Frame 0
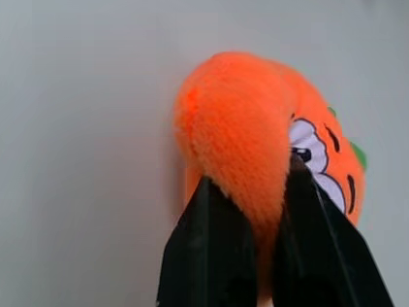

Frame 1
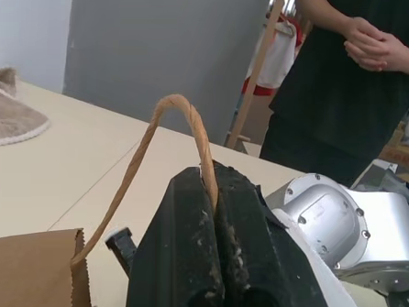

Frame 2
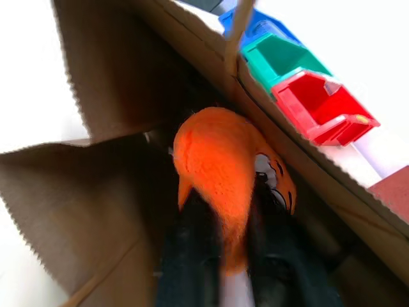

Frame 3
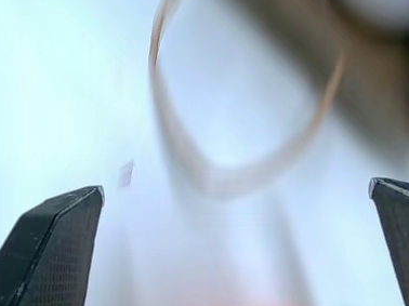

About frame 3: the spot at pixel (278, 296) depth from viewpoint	173 millimeters.
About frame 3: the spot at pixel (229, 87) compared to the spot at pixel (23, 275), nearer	The spot at pixel (23, 275).
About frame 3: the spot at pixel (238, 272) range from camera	173 millimeters.
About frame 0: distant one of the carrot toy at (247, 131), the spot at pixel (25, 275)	The spot at pixel (25, 275).
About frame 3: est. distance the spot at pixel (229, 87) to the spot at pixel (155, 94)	37 millimeters.
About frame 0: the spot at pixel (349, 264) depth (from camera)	63 millimeters.
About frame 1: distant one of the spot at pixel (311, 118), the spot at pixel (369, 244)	The spot at pixel (311, 118).
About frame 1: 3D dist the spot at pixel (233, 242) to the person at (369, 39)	893 millimeters.
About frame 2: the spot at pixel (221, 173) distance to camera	64 millimeters.
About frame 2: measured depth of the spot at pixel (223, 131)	70 millimeters.
